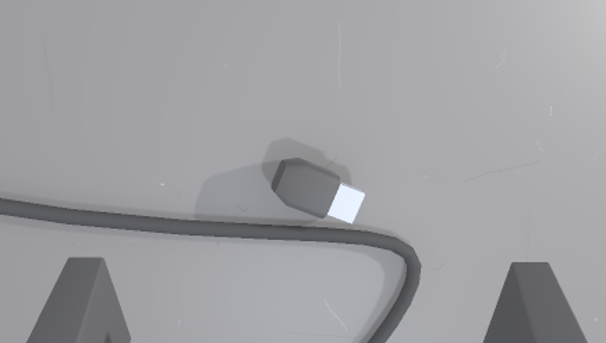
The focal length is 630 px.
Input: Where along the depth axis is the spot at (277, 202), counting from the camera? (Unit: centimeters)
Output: Estimated at 25.3 cm.
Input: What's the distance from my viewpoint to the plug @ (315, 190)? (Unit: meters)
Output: Approximately 0.238 m.
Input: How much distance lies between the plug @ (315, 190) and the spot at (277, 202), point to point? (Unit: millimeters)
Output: Just about 22 mm.
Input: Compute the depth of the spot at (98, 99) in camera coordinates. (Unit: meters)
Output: 0.230 m or so.
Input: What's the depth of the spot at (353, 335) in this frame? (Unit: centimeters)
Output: 27.3 cm, roughly.
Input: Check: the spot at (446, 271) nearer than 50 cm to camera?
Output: Yep
